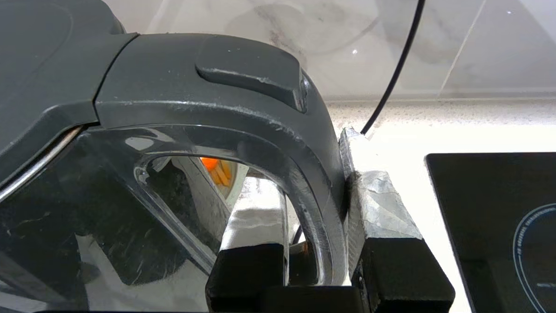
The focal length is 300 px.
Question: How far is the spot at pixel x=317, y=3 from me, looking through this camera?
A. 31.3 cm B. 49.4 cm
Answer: A. 31.3 cm

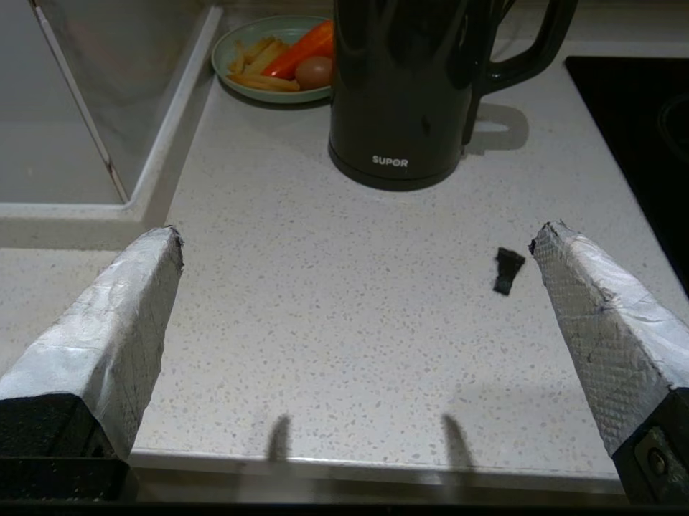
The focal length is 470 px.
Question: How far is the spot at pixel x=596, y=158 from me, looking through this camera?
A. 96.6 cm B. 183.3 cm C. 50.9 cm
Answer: C. 50.9 cm

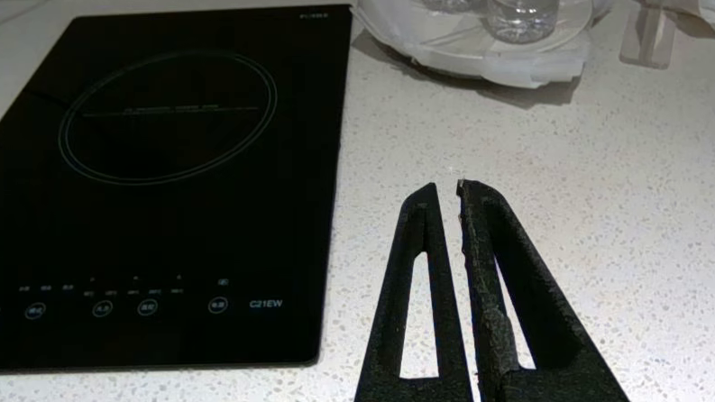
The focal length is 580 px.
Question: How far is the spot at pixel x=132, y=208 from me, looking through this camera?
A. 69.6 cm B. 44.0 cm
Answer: B. 44.0 cm

